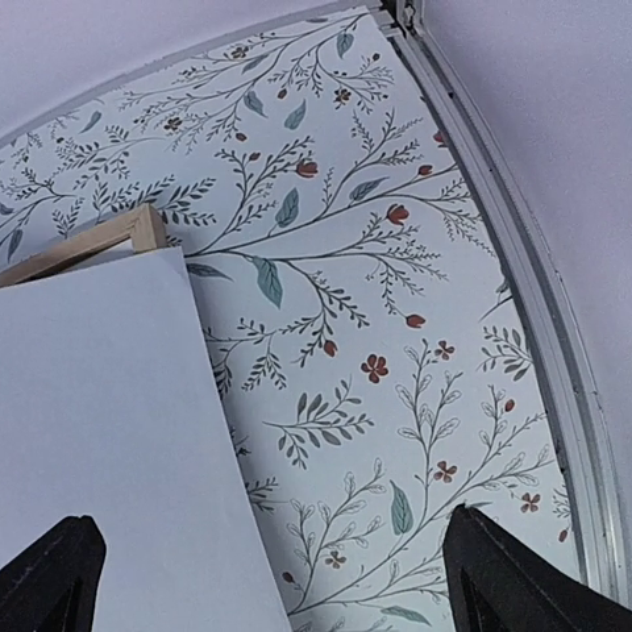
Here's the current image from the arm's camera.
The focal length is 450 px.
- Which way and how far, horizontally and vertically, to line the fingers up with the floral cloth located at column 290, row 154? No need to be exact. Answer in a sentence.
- Aiming the tool tip at the floral cloth without moving forward requires 2cm right and 6cm up.
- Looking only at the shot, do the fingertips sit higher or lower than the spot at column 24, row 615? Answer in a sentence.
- The fingertips are higher in the shot.
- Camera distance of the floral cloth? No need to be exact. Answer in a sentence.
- The distance between the lens and the floral cloth is 32cm.
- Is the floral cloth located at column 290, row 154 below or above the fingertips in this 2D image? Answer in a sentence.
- In the 2D image, the floral cloth located at column 290, row 154 is above the fingertips.
